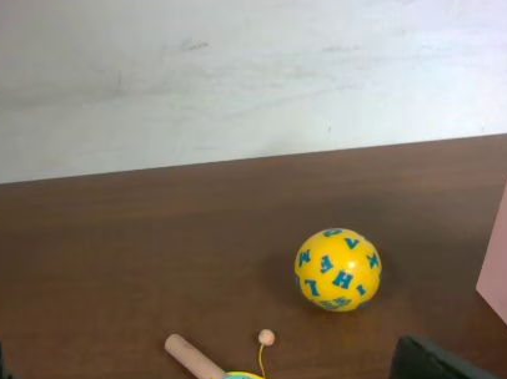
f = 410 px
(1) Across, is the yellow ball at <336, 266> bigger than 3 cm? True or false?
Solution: True
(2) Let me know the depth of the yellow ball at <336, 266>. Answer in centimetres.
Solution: ~29.8 cm
